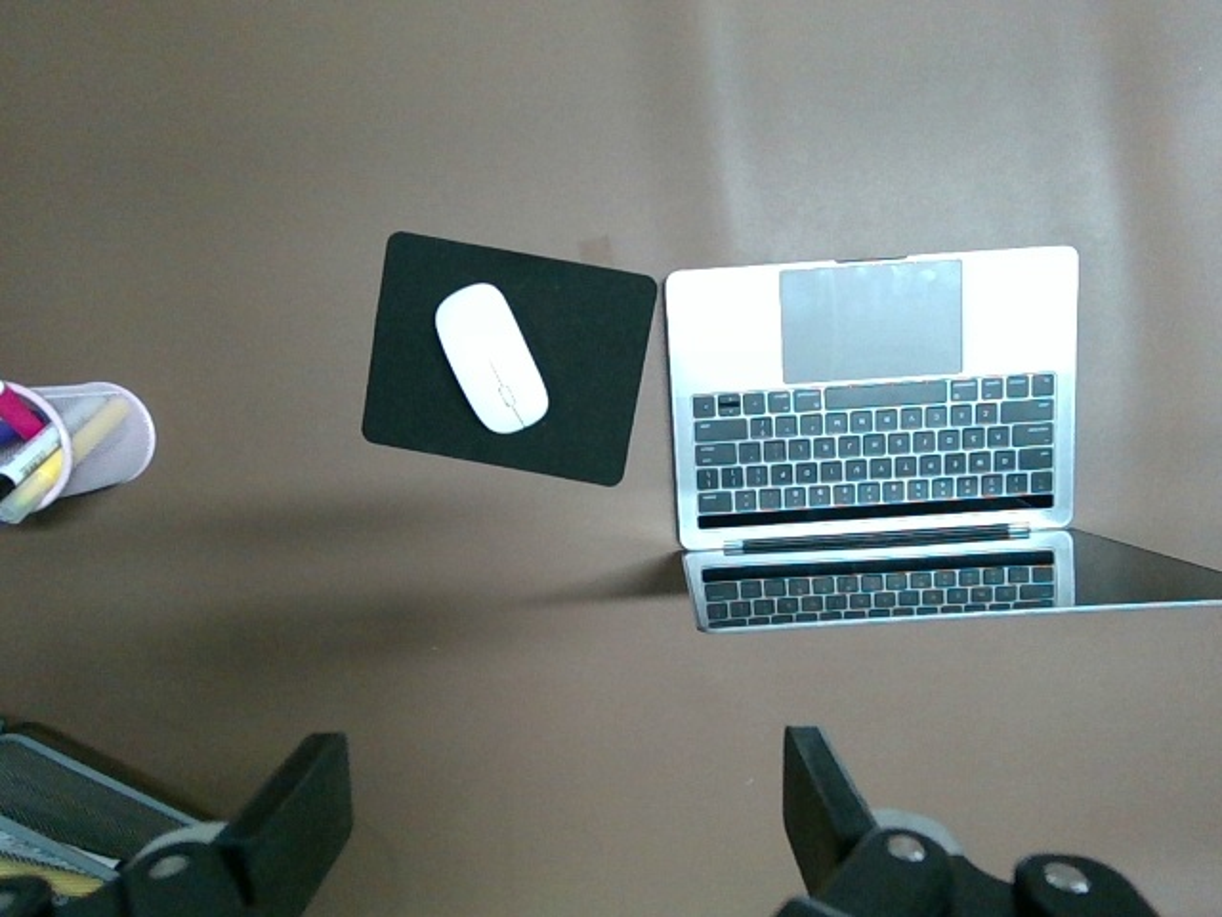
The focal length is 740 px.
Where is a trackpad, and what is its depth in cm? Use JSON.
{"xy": [884, 319], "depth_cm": 54.4}
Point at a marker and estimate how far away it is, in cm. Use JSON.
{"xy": [23, 501], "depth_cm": 48.0}
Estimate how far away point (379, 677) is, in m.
0.598
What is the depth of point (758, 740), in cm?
59.7
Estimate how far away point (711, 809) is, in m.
0.606
